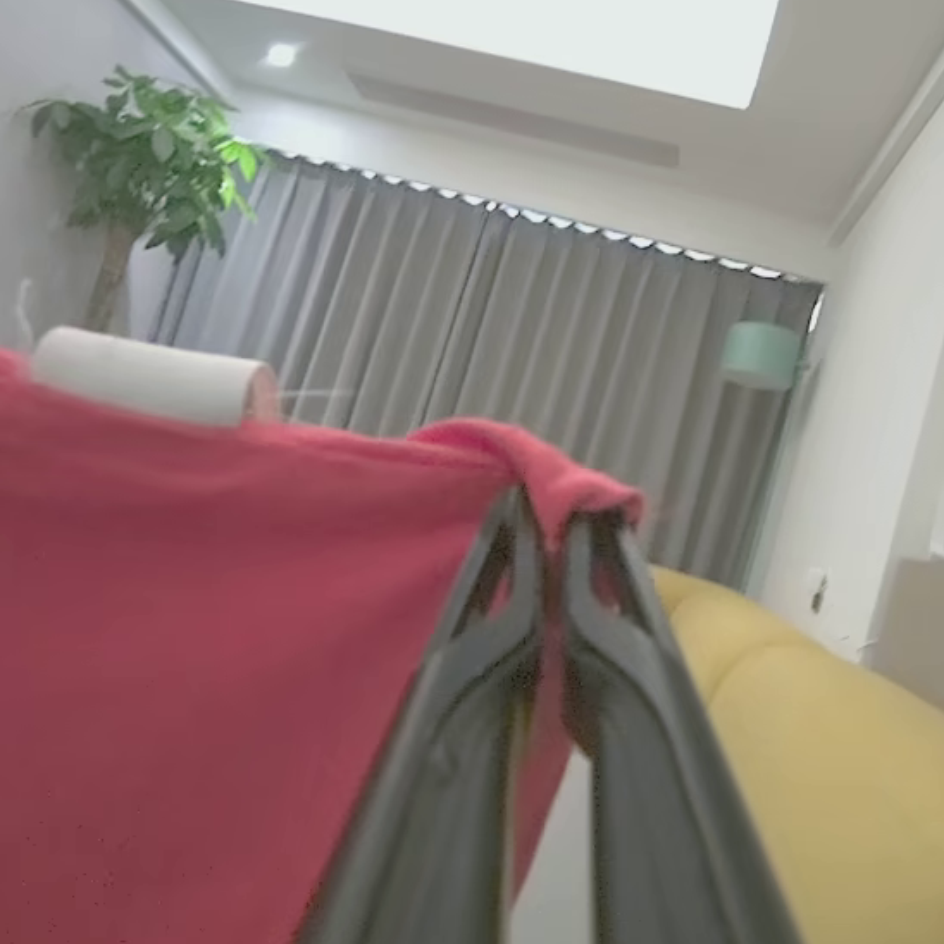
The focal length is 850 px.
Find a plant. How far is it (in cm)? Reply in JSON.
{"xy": [150, 145], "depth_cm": 311.1}
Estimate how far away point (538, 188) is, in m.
3.916
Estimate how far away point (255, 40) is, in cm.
364.9
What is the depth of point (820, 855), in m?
0.677
